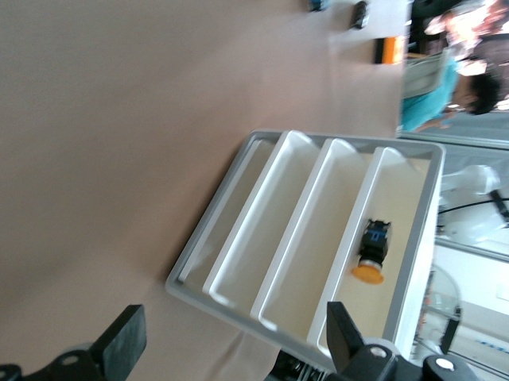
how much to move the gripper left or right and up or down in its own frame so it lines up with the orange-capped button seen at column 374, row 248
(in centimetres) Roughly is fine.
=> right: 16 cm, down: 3 cm
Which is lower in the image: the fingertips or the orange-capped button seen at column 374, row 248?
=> the fingertips
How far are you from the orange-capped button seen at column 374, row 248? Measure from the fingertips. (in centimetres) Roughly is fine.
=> 27 cm
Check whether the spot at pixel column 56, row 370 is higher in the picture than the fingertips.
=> no
